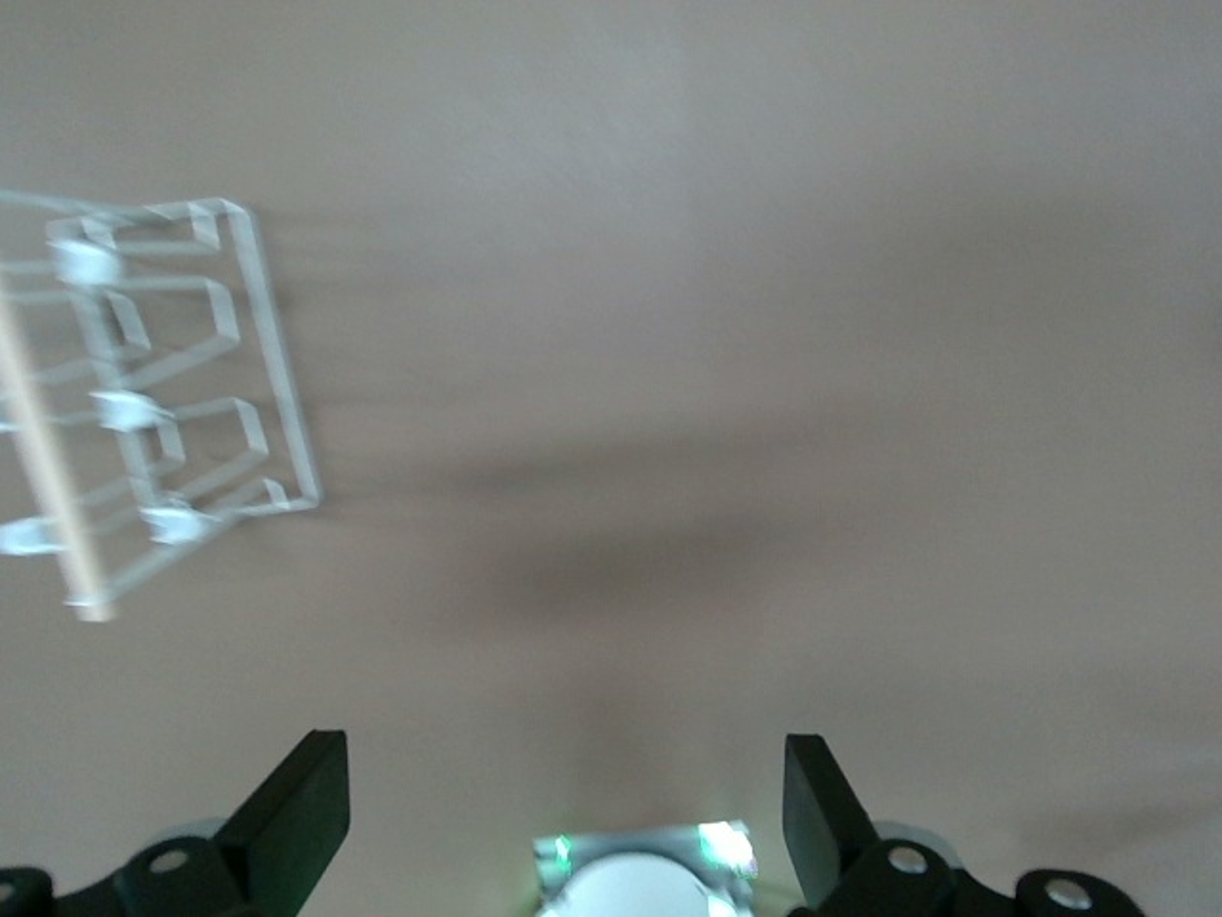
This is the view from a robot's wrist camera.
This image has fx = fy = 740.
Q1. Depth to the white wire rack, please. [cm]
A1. approx. 54.5 centimetres

